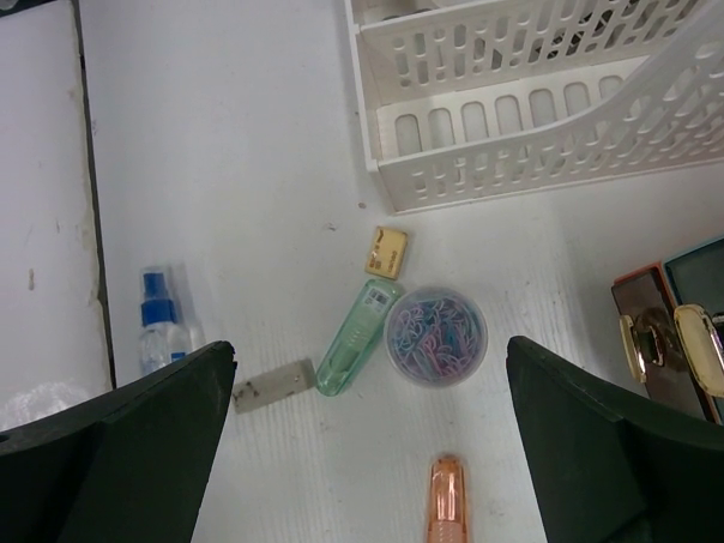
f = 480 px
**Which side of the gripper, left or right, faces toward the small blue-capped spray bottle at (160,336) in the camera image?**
left

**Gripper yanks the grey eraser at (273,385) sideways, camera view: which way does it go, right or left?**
right

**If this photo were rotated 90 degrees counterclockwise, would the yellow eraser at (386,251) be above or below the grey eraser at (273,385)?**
above

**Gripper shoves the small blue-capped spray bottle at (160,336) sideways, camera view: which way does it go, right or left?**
left

